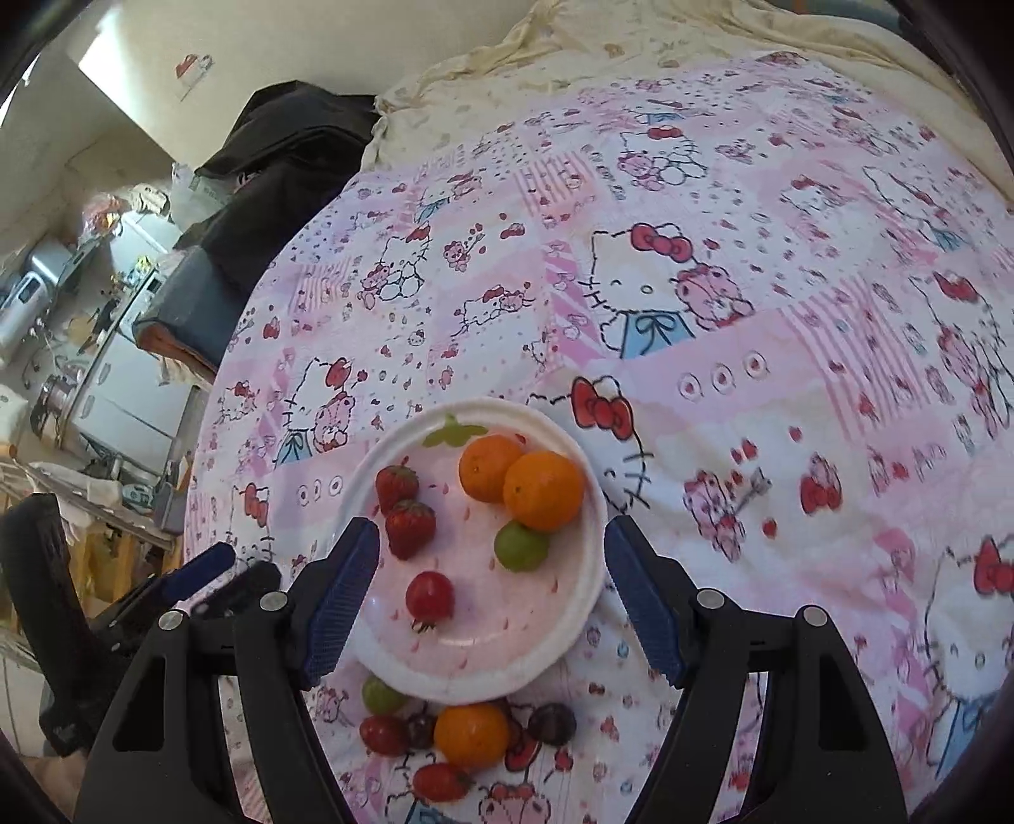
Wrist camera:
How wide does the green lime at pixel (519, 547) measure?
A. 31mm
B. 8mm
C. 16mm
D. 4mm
A. 31mm
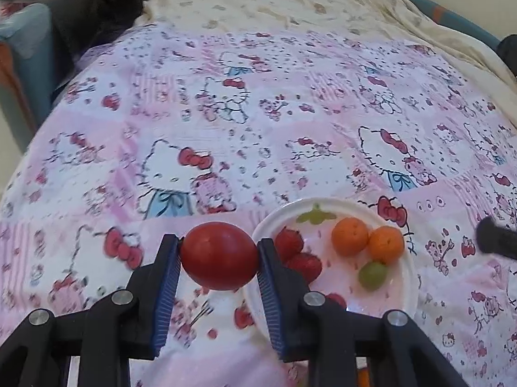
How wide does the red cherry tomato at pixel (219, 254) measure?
31mm.
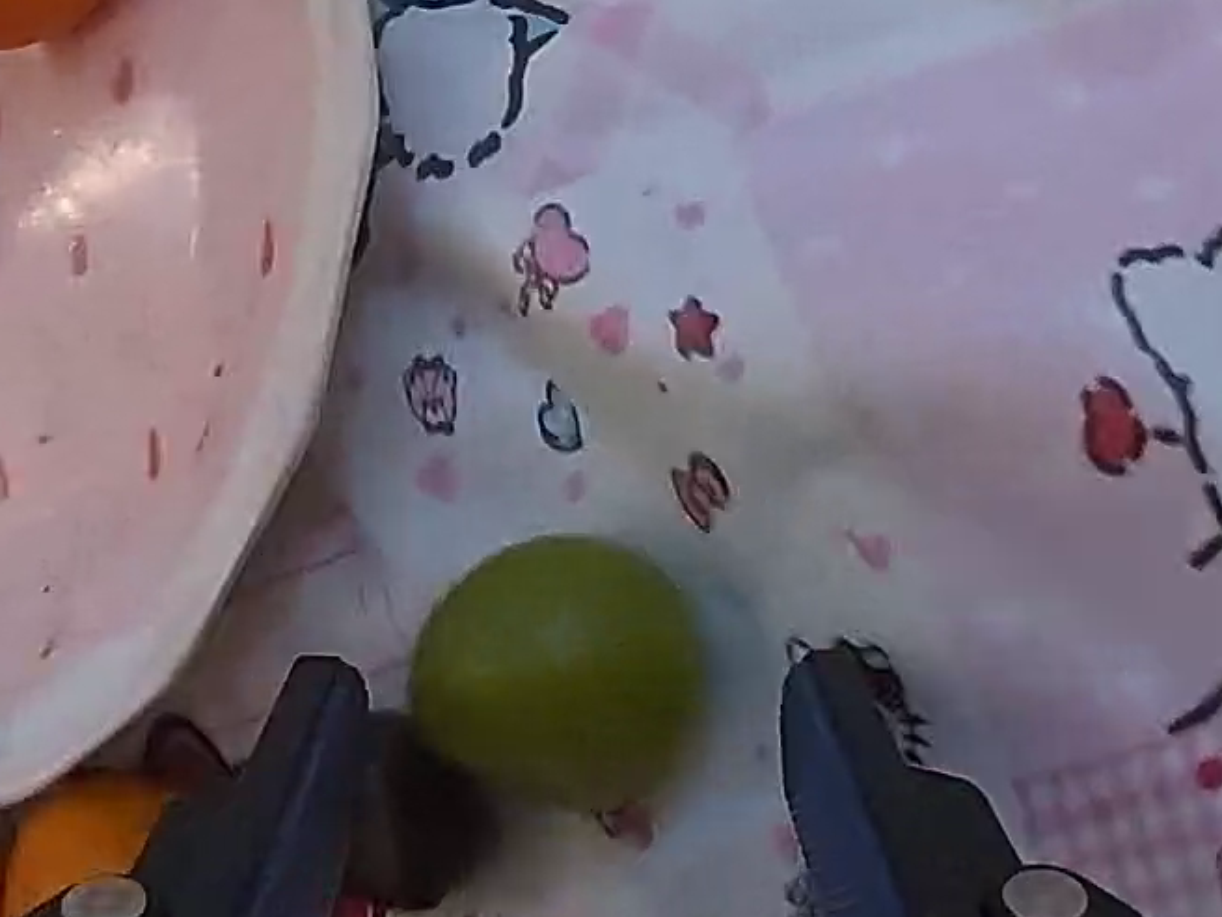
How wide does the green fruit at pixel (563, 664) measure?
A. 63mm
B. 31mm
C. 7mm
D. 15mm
B. 31mm
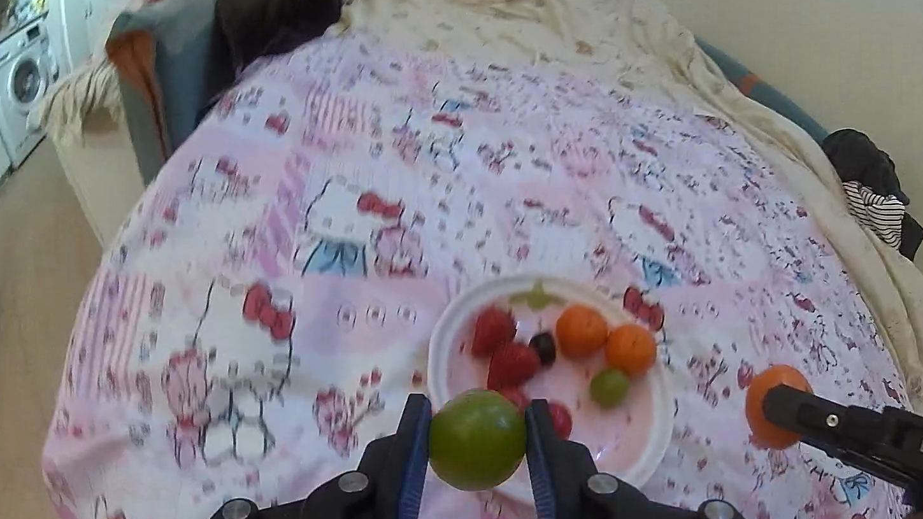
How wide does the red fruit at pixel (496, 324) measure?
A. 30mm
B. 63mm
A. 30mm
